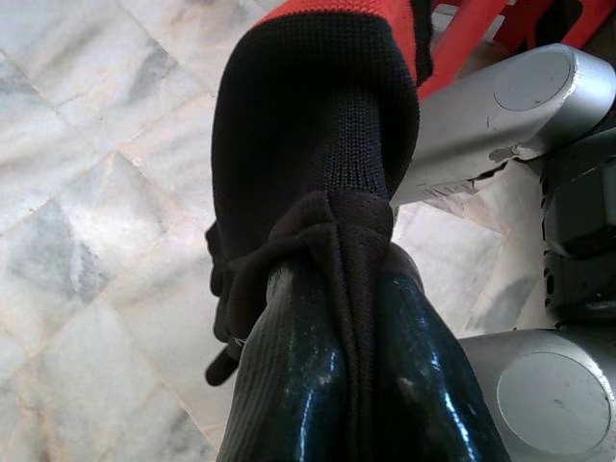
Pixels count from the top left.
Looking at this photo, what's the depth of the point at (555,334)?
0.237 metres
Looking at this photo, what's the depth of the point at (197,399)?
0.775 metres
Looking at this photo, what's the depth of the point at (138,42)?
1.029 metres
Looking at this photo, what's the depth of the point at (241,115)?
0.119 metres
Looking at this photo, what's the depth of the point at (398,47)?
0.098 metres
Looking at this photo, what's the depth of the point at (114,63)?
1.002 metres
